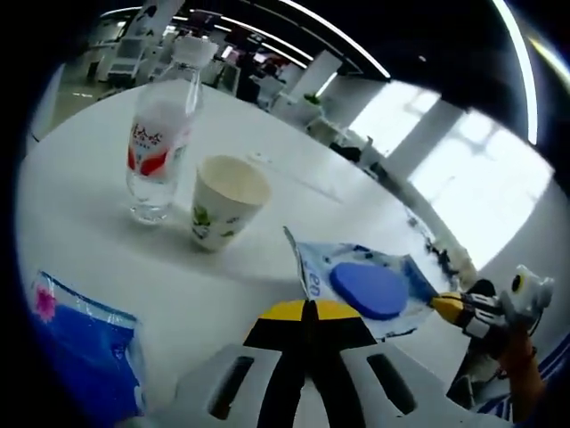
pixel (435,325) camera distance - 361 mm
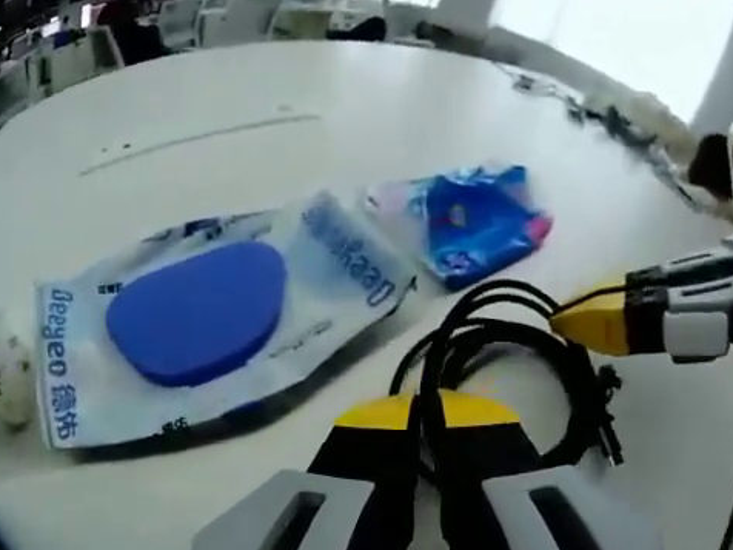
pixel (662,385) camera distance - 154 mm
